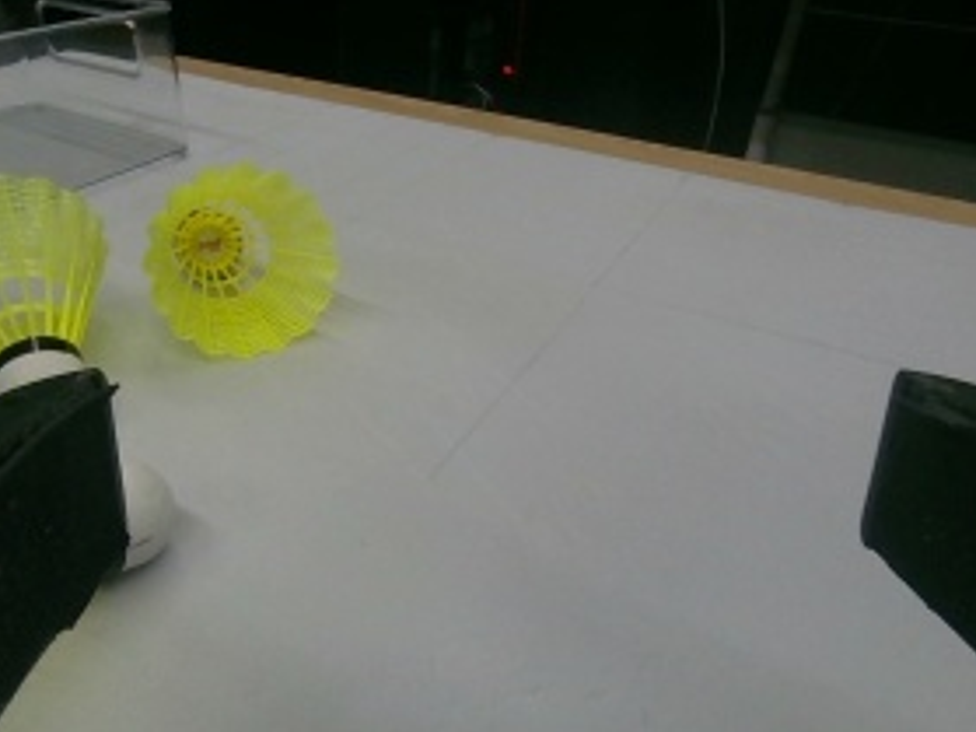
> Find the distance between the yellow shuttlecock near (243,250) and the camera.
26.8cm.
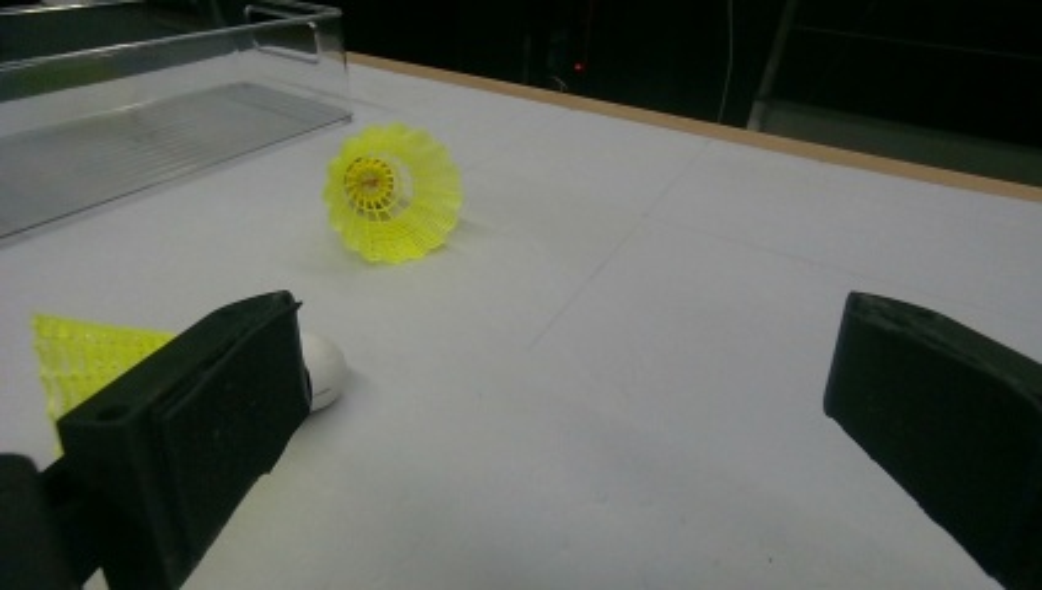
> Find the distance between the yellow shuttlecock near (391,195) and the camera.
26.3cm.
